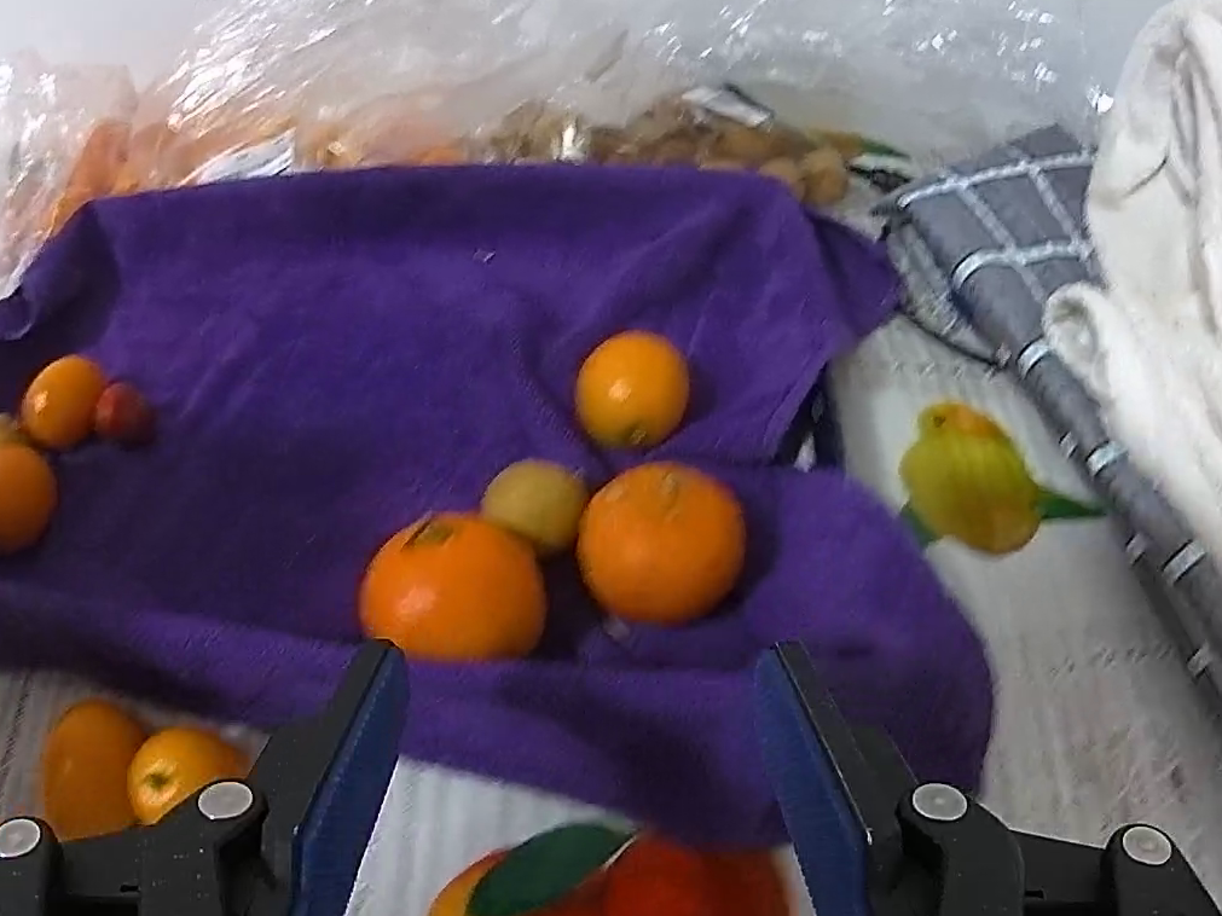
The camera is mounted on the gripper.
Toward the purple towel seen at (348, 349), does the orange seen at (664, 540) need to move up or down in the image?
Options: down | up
up
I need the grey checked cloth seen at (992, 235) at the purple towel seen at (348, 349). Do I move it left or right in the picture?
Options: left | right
left
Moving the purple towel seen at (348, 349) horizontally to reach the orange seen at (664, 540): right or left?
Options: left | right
right
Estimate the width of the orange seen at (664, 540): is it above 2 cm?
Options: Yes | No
Yes
